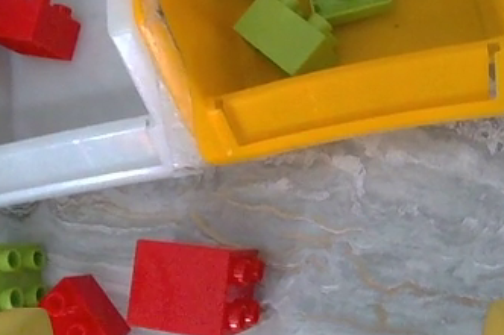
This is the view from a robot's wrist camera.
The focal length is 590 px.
Would a gripper nudging the single red brick at pixel (x=29, y=25) straight to the image's closest side edge push it right or left?
left
If this photo were mirrored horizontally, would the loose red brick at pixel (x=196, y=287) appear to the right or left of the single red brick at pixel (x=29, y=25)?
left
If the items were listed from top to bottom as they appear in the image, would the loose red brick at pixel (x=196, y=287) come before the single red brick at pixel (x=29, y=25)?
no
With the gripper at the image centre, which of its sides is less likely to bump the orange-yellow bin at pixel (x=349, y=117), left or right?
left
